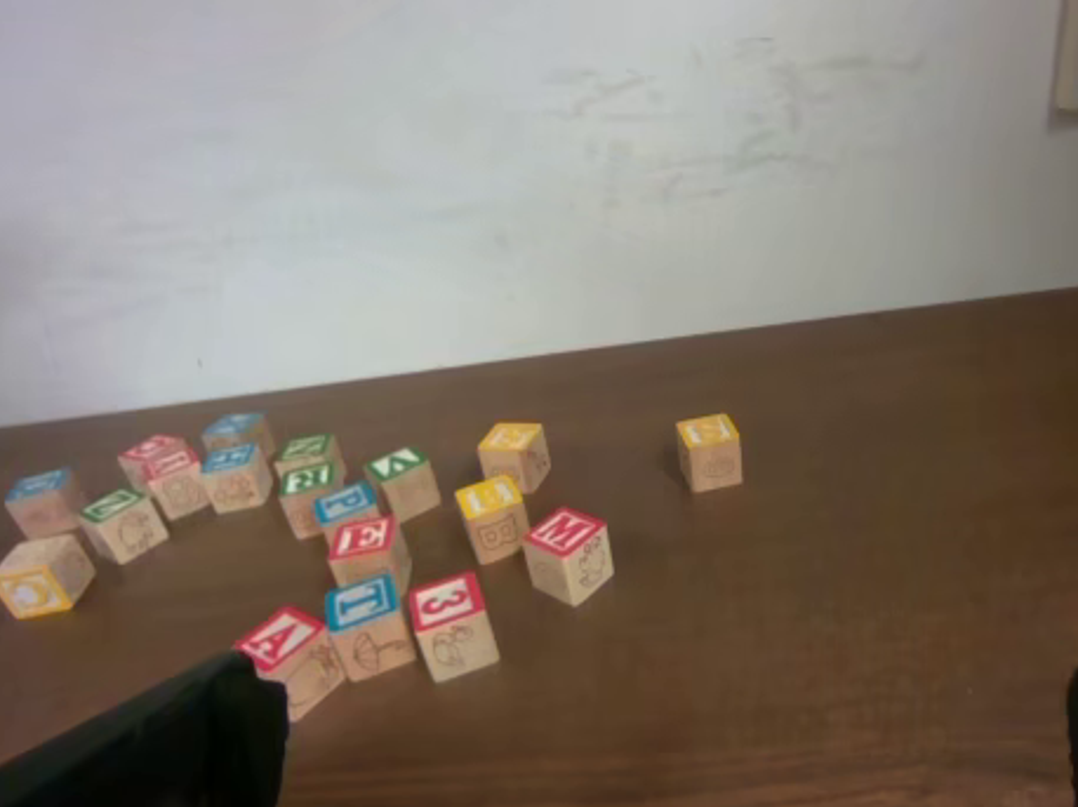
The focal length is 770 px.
The yellow block at [486, 497] won't move. To reach it, does the cube at [370, 634] go up or down in the image?
a. down
b. up
b. up
Estimate the width of the cube at [370, 634]: is it above 6 centimeters?
a. Yes
b. No
b. No
To place the cube at [370, 634] at the horizontal centre of the image, should we move it left or right?
a. left
b. right
b. right
